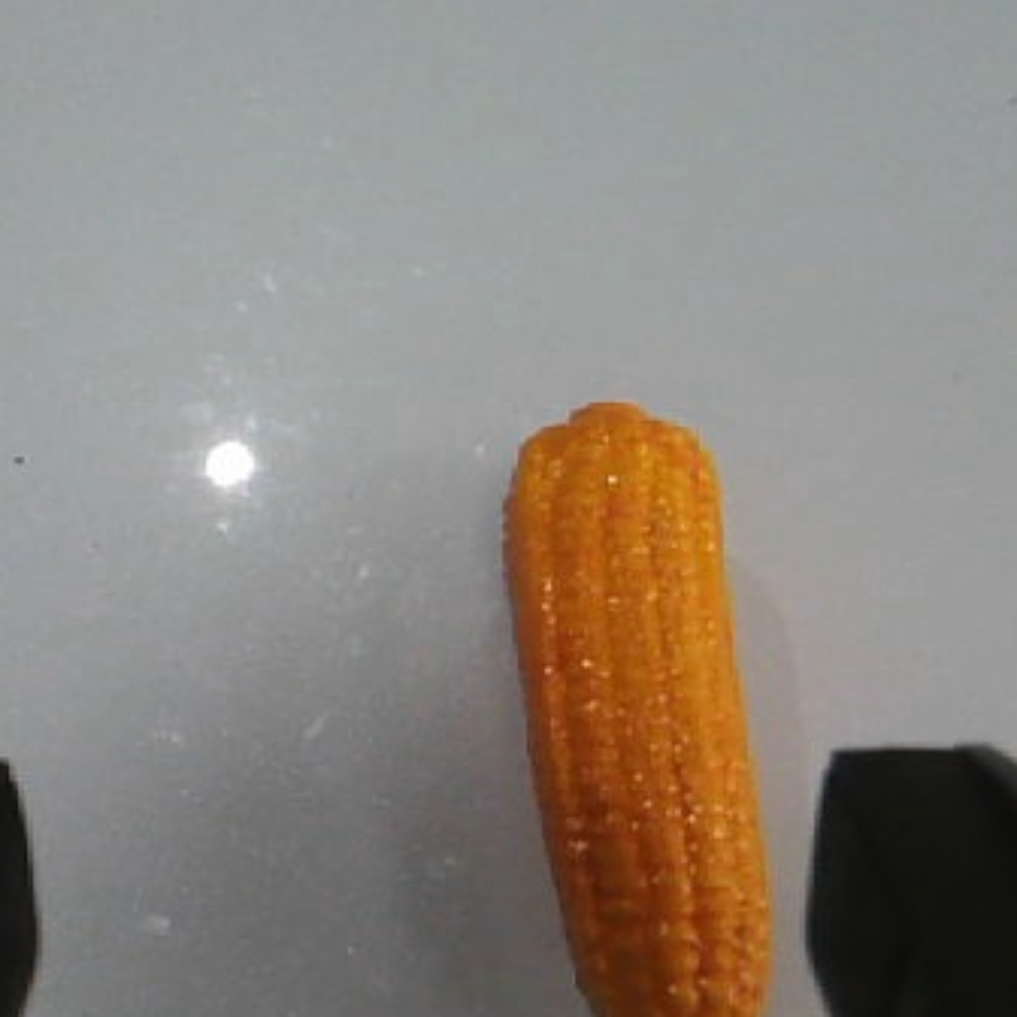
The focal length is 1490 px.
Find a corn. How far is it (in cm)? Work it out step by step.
Position in the image: (634, 709)
Edge pixels: (532, 771), (746, 744)
Size in pixels = √((746 − 532)² + (771 − 744)²) = 216 px
True size ≈ 4.1 cm
Distance = focal length × true size / size in pixels = 1490 × 4.1 / 216 = 28.3 cm
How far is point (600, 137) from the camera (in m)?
0.407
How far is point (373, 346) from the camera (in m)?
0.386
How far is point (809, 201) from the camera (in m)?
0.385
